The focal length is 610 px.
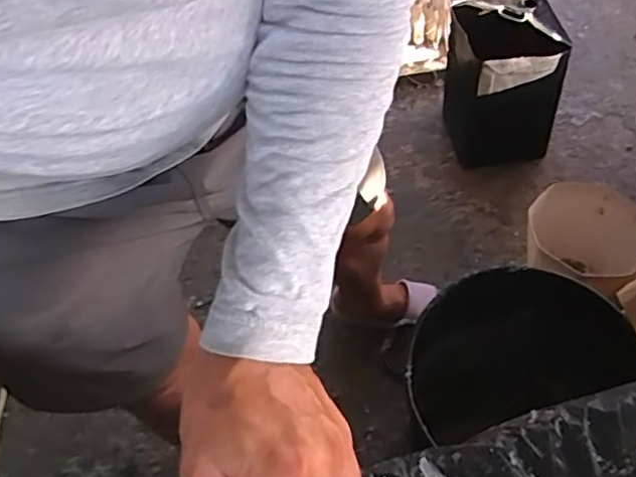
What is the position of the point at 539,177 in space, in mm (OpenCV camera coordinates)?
(527, -144, 1388)

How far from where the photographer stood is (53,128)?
31.3 centimetres

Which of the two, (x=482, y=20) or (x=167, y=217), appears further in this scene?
(x=482, y=20)

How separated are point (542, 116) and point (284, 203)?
1.185m

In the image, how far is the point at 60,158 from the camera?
0.350 meters

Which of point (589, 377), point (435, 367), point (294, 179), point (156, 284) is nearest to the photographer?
point (294, 179)

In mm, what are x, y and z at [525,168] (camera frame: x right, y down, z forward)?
(499, -167, 1402)

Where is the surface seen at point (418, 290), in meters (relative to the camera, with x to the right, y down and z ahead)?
(0.203, 0.099, 1.219)

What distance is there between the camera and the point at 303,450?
31.3cm

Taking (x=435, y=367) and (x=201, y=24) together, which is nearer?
(x=201, y=24)

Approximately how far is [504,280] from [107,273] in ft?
2.032

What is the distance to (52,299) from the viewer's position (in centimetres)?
50.0

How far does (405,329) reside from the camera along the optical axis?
3.085 feet

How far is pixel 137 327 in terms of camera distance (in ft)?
1.945

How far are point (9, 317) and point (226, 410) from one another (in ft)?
0.859

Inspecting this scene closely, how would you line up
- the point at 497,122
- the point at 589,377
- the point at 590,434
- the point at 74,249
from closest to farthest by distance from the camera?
the point at 590,434 < the point at 74,249 < the point at 589,377 < the point at 497,122

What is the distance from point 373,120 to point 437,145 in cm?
114.1

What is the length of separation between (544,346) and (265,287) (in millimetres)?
652

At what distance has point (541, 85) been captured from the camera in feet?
4.419

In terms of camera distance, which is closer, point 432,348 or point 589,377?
point 589,377

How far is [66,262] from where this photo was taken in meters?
0.488

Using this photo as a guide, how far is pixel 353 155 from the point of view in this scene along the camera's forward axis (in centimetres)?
36.0

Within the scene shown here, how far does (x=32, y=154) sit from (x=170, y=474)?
2.993 ft
